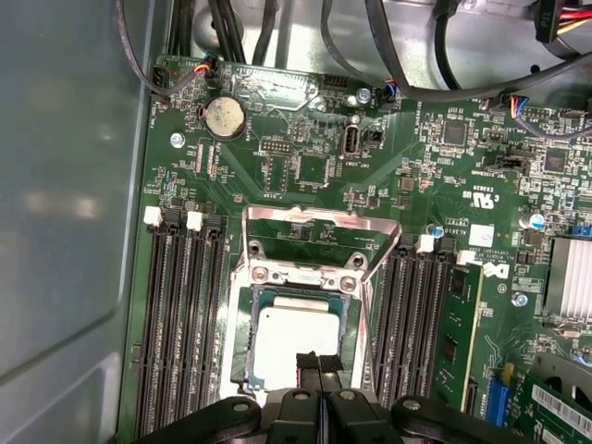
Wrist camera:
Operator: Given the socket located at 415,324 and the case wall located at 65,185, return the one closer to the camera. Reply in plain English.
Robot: Looking at the socket located at 415,324 and the case wall located at 65,185, the camera sits closer to the case wall.
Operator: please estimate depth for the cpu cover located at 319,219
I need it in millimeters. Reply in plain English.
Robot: In this image, the depth of the cpu cover located at 319,219 is roughly 195 mm.
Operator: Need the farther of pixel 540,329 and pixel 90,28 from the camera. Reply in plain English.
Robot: When pixel 540,329 and pixel 90,28 are compared by camera distance, the farther is pixel 540,329.
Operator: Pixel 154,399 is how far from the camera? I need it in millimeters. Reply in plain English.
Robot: Relative to the camera, pixel 154,399 sits at a depth of 195 mm.
